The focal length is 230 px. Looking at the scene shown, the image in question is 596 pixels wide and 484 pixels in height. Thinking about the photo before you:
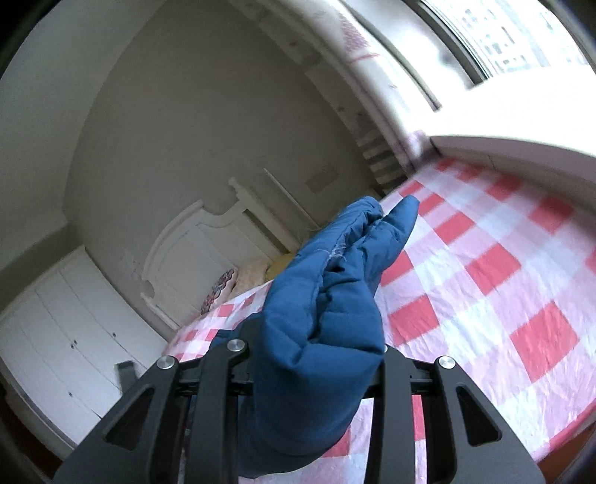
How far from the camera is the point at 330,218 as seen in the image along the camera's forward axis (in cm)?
131.3

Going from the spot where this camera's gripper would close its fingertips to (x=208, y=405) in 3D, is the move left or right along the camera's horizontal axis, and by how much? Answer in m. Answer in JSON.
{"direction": "left", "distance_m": 0.026}

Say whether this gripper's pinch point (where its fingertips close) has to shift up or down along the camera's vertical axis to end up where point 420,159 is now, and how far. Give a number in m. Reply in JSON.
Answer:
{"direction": "up", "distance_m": 0.259}

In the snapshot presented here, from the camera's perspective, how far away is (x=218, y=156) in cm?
123.2

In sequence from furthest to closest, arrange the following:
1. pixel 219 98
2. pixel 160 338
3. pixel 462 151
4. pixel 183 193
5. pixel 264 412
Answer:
pixel 160 338 > pixel 183 193 > pixel 219 98 > pixel 462 151 > pixel 264 412

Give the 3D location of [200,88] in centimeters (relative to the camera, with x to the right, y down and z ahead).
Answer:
(-58.6, -93.7, 104.3)

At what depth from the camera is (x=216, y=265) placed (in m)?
1.53

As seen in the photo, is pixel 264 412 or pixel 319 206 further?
pixel 319 206

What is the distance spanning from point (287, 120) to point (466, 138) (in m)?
0.99

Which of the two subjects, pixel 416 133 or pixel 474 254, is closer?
pixel 474 254

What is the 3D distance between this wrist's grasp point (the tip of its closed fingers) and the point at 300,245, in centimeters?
125.5

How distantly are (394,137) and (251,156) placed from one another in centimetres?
90.0

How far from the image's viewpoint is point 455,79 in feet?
1.62

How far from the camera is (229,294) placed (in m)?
1.25

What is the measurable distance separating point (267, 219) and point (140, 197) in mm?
1027

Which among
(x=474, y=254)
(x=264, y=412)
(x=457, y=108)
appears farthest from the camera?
(x=457, y=108)

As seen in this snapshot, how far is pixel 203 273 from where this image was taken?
5.169ft

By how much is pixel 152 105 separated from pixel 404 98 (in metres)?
1.53

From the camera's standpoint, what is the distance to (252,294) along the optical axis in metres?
0.76

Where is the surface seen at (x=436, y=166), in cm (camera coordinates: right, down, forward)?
(34.5, -20.0, 48.0)

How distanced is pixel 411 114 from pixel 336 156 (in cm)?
74.3

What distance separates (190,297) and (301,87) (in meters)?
1.70

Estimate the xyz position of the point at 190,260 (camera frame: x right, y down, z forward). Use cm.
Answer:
(-79.2, 10.4, 154.7)

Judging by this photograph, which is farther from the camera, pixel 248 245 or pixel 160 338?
pixel 160 338

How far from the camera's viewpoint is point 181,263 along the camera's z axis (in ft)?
5.16

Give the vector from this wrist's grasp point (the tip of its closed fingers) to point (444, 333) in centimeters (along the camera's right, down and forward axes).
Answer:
(15.3, 5.6, 6.7)

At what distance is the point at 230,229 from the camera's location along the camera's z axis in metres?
1.41
